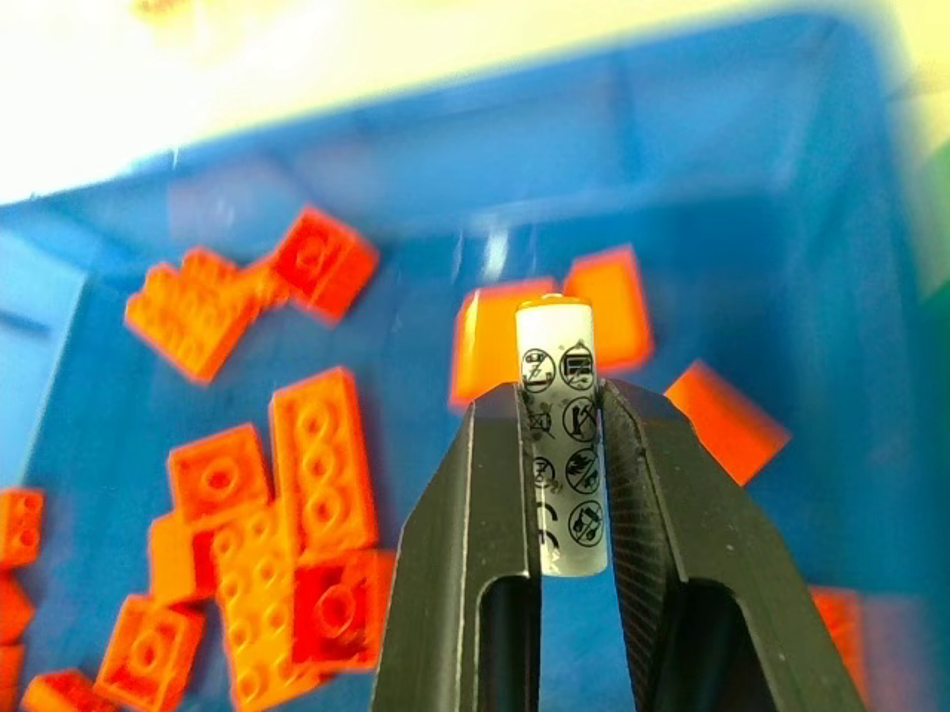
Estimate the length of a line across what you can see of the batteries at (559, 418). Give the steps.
Actual span ≈ 4.7 cm
Opposite edges: (550, 295), (572, 578)
Apparent span = √((572 − 550)² + (578 − 295)²) = 284 px
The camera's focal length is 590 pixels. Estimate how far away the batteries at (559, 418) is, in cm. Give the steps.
Distance from the camera = focal length × actual span ÷ apparent span = 590 × 4.7 ÷ 284 = 9.8 cm
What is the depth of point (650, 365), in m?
0.16
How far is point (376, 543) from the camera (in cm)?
17.3
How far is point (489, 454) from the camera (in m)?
0.07
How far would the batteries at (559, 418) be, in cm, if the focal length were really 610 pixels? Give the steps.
Distance from the camera = focal length × actual span ÷ apparent span = 610 × 4.7 ÷ 284 = 10.1 cm
